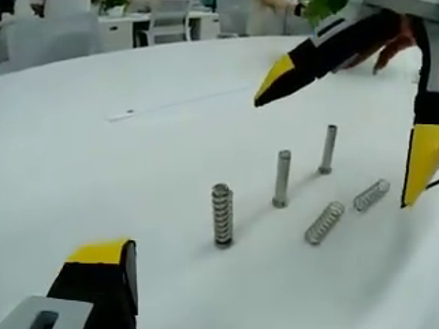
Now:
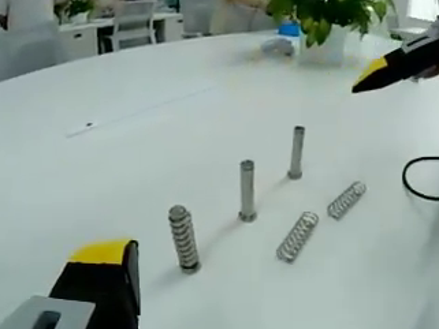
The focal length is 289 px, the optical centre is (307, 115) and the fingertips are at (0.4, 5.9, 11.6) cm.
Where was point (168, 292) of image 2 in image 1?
[200, 265]
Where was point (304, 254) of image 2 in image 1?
[328, 241]
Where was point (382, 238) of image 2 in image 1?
[400, 232]
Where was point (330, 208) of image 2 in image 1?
[355, 201]
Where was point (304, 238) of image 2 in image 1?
[330, 226]
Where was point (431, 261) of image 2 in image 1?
out of view
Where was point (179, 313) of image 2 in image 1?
[208, 287]
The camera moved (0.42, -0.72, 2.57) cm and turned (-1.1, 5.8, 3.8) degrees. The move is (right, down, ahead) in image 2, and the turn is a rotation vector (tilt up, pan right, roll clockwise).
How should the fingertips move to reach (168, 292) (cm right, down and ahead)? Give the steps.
In image 1: (200, 265)
Lens distortion: too large to triangulate
Estimated depth ≈ 15.7 cm
Right of the camera ≈ -9.6 cm
Down from the camera ≈ 12.4 cm
Offset = (right, down, depth) - fingertips = (-9.6, 12.4, 15.7) - (0.4, 5.9, 11.6) = (-10.0, 6.5, 4.1) cm
Between the fingers? no
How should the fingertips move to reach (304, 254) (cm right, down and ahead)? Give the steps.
In image 1: (328, 241)
Lens distortion: too large to triangulate
Estimated depth ≈ 21.2 cm
Right of the camera ≈ -0.2 cm
Down from the camera ≈ 11.1 cm
Offset = (right, down, depth) - fingertips = (-0.2, 11.1, 21.2) - (0.4, 5.9, 11.6) = (-0.6, 5.2, 9.6) cm
Between the fingers? no
